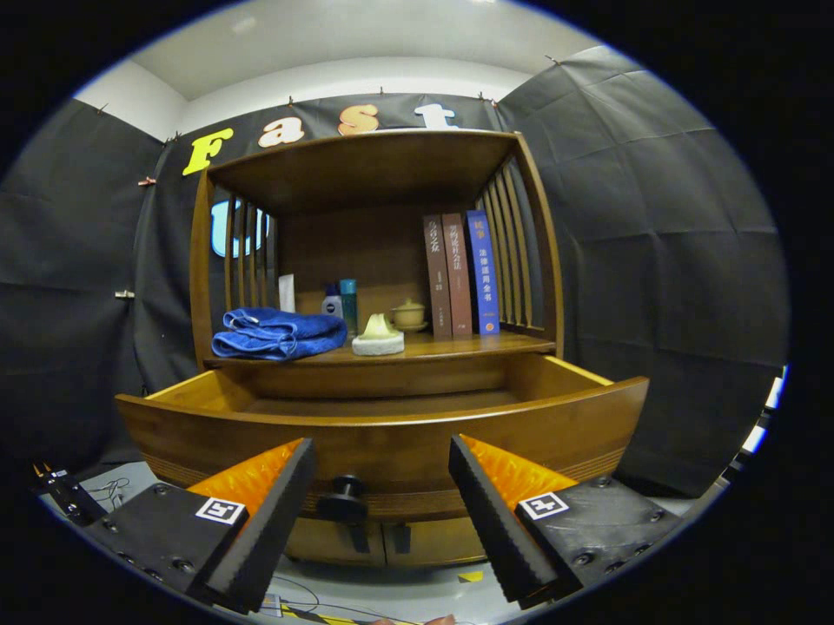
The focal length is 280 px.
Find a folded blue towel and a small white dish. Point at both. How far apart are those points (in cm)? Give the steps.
Folded blue towel: at (276, 334), depth ~ 40.3 cm
Small white dish: at (379, 338), depth ~ 39.1 cm
Offset in the image plane ~ 15.3 cm
Depth offset = 40.3 - 39.1 = 1.2 cm
Total distance = sqrt(offset in the image plane**2 + depth offset**2) = sqrt(15.3**2 + 1.2**2) = 15.3 cm
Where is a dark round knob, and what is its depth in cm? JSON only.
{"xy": [344, 489], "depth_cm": 16.4}
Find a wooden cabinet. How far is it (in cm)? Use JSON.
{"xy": [375, 174], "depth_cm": 48.5}
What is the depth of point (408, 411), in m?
0.419
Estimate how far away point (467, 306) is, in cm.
52.6
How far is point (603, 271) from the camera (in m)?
0.720
